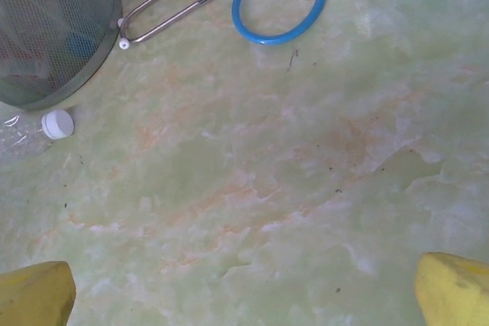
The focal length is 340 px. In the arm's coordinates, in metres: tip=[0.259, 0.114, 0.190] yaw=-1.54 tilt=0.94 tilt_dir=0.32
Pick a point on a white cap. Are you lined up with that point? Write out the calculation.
White cap: at (56, 122)
Going straight down, the gripper lands at: (336, 292)
Gap right in the image ~ -0.276 m
Gap up in the image ~ 0.183 m
Image right, in the arm's axes = (cos(yaw), sin(yaw)) = (cos(-1.54), sin(-1.54)) = (0.031, -1.000)
Image up, in the arm's axes = (-sin(yaw), cos(yaw)) = (1.000, 0.031)
Move = gap right * image right + gap up * image up = -0.276 * (0.031, -1.000) + 0.183 * (1.000, 0.031) = (0.174, 0.282) m
Target = tip + move = (0.259, 0.114) + (0.174, 0.282) = (0.433, 0.396) m
Length of the move = sqrt(0.174**2 + 0.282**2) = 0.331 m
Lined up (within 0.02 m)? 0.331 >= 0.02, so no
